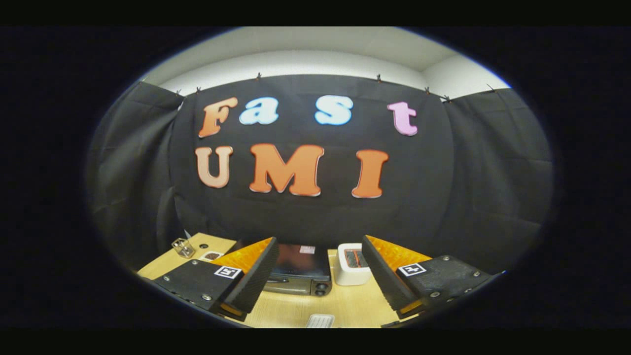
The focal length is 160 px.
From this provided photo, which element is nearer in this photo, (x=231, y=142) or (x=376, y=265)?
(x=376, y=265)

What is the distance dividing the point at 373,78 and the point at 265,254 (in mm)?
1020

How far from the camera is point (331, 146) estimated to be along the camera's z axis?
2.370 feet

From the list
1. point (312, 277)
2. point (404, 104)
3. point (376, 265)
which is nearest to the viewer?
point (376, 265)

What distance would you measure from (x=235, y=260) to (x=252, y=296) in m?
0.035

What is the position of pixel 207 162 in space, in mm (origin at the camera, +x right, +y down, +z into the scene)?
(-630, -139, 739)

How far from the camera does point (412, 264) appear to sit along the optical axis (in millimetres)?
82

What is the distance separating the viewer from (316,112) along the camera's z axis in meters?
0.700

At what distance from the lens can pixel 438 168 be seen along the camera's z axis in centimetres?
73.0

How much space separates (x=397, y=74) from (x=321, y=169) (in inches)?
33.89

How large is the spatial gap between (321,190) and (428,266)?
0.688 meters

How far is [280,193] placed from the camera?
0.758 meters

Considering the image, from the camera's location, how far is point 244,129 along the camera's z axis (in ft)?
2.330

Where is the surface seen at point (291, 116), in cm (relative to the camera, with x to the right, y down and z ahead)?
(-13.7, -37.4, 70.3)

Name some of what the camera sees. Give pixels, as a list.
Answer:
- counter (345,307)

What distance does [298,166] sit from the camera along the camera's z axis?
2.409 feet

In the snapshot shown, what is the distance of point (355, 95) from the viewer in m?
0.691

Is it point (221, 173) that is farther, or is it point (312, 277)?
point (221, 173)
